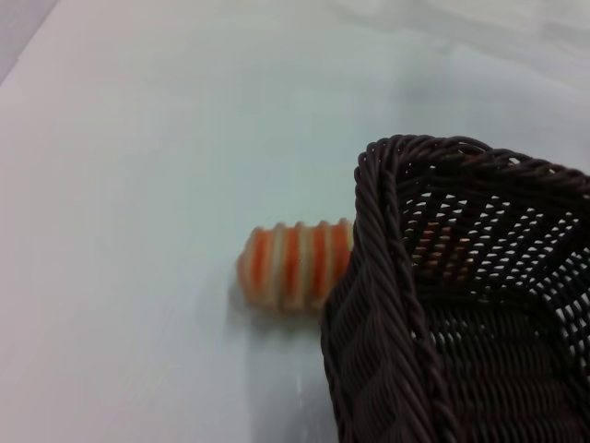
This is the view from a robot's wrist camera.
> please estimate depth for the basket at x=460, y=315
365 millimeters
> Depth ordering question: pixel x=476, y=269 in front of pixel x=32, y=183 relative to the camera? Yes or no?
yes
> What depth would a depth sensor at the camera report for pixel x=59, y=357?
352 millimeters
> Any striped bread in view? Yes or no?
yes
